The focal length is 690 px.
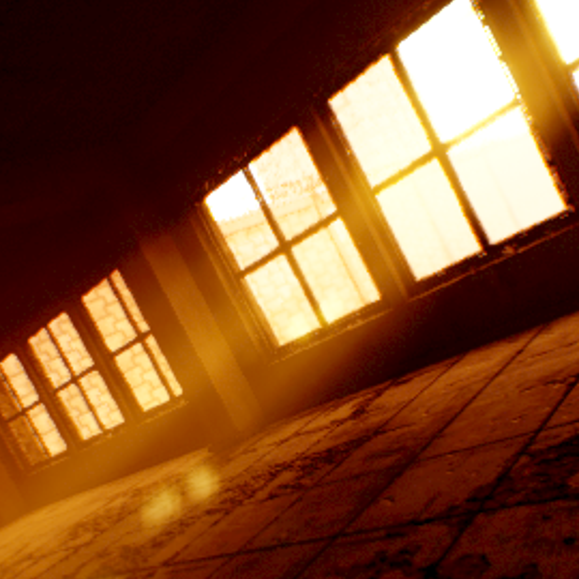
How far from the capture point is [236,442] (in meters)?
5.52

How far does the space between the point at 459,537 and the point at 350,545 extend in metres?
0.44

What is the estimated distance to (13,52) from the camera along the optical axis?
3810mm

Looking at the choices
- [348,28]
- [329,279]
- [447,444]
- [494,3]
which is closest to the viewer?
[447,444]

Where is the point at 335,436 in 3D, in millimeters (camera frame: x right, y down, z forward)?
(265, 873, 3919)

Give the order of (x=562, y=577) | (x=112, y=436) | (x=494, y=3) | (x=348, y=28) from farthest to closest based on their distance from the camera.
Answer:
1. (x=112, y=436)
2. (x=348, y=28)
3. (x=494, y=3)
4. (x=562, y=577)

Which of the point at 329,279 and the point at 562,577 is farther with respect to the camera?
the point at 329,279

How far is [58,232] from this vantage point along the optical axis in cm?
673

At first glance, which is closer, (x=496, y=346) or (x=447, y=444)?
(x=447, y=444)

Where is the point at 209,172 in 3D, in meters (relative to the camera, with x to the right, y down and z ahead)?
(-0.65, -0.87, 5.59)

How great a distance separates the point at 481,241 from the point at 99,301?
4541cm

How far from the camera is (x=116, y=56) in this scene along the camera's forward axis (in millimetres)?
4481

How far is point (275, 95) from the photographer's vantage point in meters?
5.06

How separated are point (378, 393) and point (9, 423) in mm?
6361

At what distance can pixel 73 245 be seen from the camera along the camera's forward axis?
686cm

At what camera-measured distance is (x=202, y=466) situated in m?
5.27

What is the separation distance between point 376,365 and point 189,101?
2406mm

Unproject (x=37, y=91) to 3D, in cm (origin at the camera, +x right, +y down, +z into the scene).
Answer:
(-154, -116, 433)

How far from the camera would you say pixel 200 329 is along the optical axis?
5715mm

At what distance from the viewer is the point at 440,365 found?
4482 millimetres

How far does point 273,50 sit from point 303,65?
0.26 m

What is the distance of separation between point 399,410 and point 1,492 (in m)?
7.09
